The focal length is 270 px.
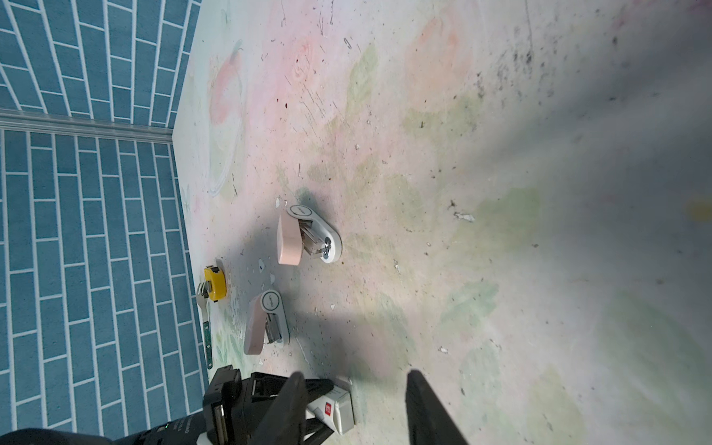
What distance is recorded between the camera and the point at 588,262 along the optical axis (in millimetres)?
115

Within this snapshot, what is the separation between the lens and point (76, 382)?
58.8 centimetres

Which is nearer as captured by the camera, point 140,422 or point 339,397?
point 339,397

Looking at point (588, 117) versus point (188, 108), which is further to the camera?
point (188, 108)

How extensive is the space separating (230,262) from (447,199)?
432 millimetres

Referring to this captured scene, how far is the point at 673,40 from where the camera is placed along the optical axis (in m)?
0.10

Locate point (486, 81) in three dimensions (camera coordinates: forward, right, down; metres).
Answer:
(0.140, 0.066, -0.066)

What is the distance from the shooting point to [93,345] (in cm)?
62.3

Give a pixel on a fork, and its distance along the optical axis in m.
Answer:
[208,340], 0.632 m

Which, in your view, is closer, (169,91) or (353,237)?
(353,237)

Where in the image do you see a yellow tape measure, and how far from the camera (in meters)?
(214, 283), 0.496 meters

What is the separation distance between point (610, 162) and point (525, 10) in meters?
0.07

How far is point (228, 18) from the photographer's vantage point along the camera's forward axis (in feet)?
1.30

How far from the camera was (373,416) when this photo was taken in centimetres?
21.9

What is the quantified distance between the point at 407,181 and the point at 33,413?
87.9 cm

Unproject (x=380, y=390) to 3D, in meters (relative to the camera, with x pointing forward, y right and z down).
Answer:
(0.212, 0.019, 0.124)

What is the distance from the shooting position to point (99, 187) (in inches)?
28.15

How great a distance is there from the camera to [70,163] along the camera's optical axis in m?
0.69

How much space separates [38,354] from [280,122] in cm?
75.1
